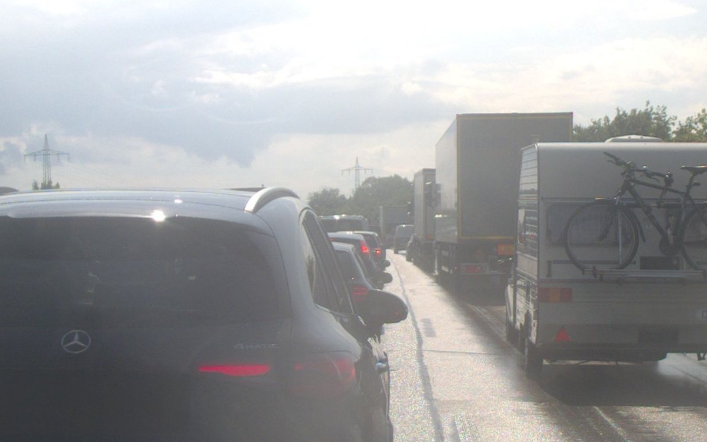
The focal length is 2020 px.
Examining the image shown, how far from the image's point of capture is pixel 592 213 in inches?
767

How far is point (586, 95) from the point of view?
4401 centimetres

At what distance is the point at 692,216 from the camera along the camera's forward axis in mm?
22715

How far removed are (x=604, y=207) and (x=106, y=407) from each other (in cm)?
1378

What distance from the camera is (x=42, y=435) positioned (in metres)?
5.83

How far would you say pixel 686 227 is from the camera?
19.3 m

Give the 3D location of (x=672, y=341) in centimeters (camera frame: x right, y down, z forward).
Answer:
(303, 114, 1933)

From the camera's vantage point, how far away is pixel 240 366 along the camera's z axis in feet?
19.1

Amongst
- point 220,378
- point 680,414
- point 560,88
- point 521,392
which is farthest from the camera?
point 560,88

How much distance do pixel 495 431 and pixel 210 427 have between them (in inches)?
376

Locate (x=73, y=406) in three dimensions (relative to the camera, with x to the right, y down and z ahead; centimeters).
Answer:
(-82, 54, 587)

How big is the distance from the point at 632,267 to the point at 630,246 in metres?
0.21

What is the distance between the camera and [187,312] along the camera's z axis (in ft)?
22.4

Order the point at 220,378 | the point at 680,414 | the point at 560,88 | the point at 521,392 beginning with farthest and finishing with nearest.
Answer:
1. the point at 560,88
2. the point at 521,392
3. the point at 680,414
4. the point at 220,378

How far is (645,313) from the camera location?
1926 cm

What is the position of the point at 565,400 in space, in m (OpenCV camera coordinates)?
(2.01, 1.69, 19.19)

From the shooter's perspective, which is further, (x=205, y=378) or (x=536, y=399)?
(x=536, y=399)

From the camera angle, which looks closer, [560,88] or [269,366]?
[269,366]

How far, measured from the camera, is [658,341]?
19.4 m

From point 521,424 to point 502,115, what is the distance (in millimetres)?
28917

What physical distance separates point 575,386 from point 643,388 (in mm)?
656

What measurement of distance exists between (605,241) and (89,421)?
13889mm
